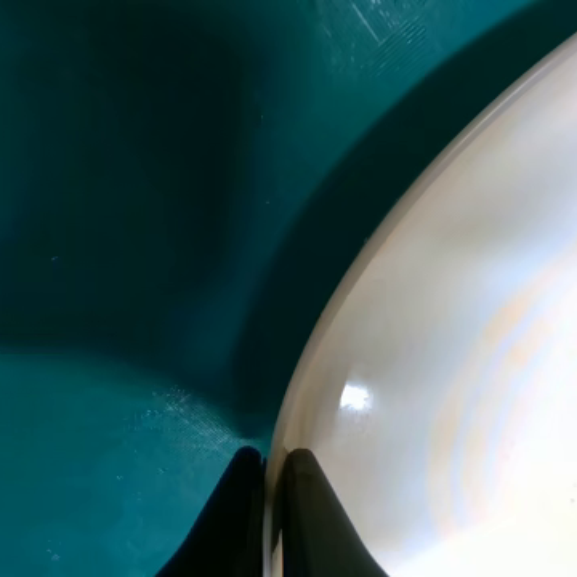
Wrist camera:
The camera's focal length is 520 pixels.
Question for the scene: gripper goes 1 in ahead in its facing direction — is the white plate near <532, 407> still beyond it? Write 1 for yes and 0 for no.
0

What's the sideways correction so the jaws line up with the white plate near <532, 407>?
Should be 0.053 m to the right.

